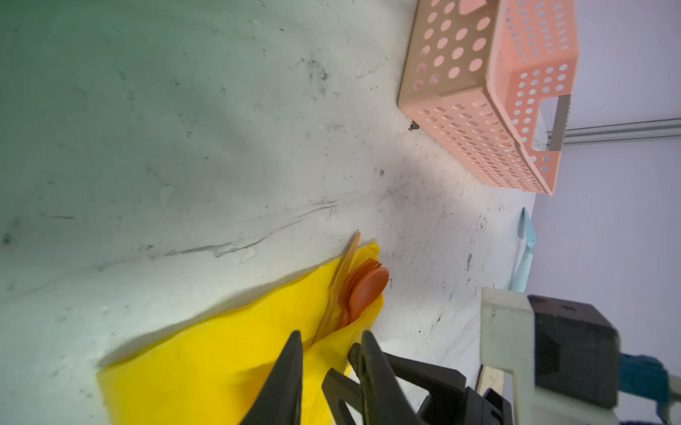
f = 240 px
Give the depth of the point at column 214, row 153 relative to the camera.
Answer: 13.5 centimetres
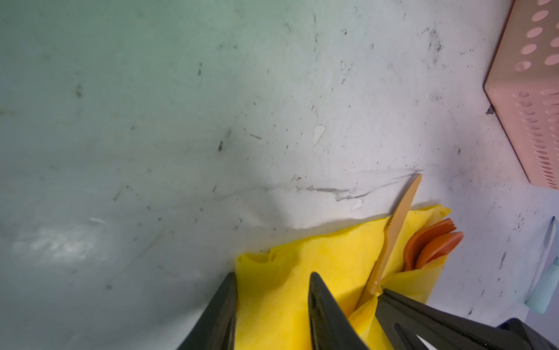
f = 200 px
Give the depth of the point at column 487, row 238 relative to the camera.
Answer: 25.8 centimetres
